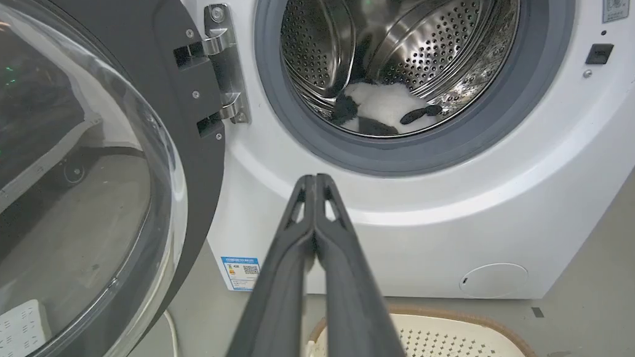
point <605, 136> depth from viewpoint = 36.6 centimetres
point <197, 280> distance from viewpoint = 67.4 centimetres
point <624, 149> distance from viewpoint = 37.5 centimetres
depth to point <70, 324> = 29.0 centimetres
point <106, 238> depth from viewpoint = 30.1 centimetres
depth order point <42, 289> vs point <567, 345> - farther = Point <567, 345>
